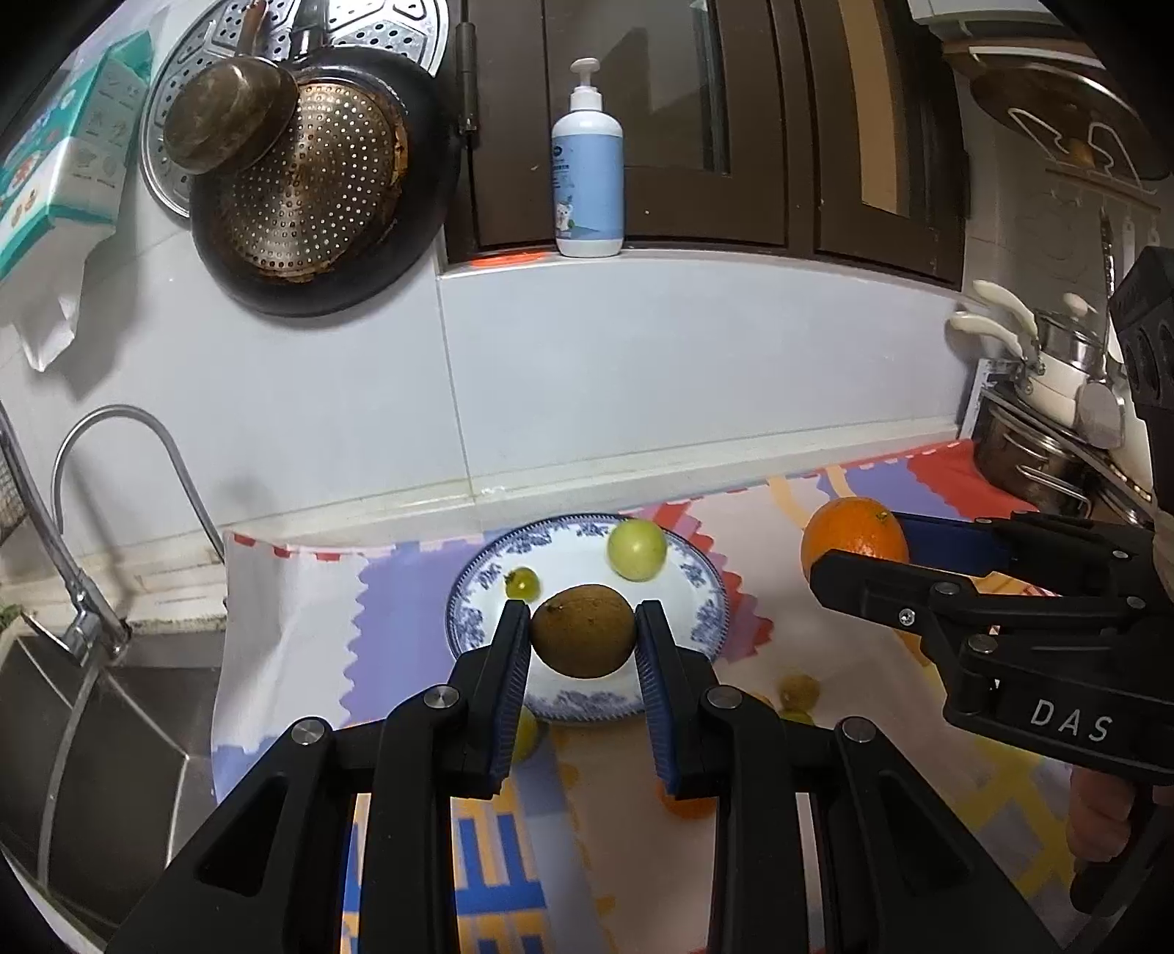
<question>Against the blue-rimmed plate near (x=700, y=580), is the small green fruit near (x=522, y=580) positioned right or left in this shot?</question>
<answer>left</answer>
<question>Along the camera's axes, how far is it from the small green fruit near (x=522, y=580) to the pale green fruit near (x=635, y=550) in each of left/right, up/down and forward/back? Answer in cm.</question>
<answer>8.8 cm to the right, 2.3 cm up and 0.3 cm forward</answer>
<question>Compared with the blue-rimmed plate near (x=700, y=580), is the brown fruit near (x=583, y=636) closer to the camera or farther from it?</question>
<answer>closer</answer>
<question>I'm curious, is the pale green fruit near (x=635, y=550) wider than 2 cm? Return a boolean.</question>
<answer>true</answer>
